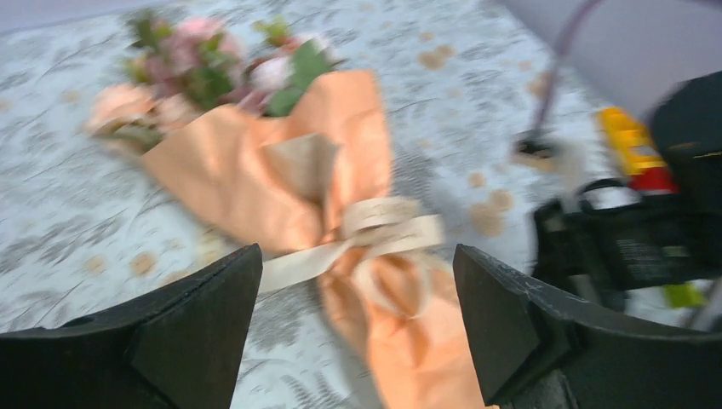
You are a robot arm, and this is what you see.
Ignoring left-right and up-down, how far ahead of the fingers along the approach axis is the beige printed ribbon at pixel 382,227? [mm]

103

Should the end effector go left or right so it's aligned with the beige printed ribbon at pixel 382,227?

right

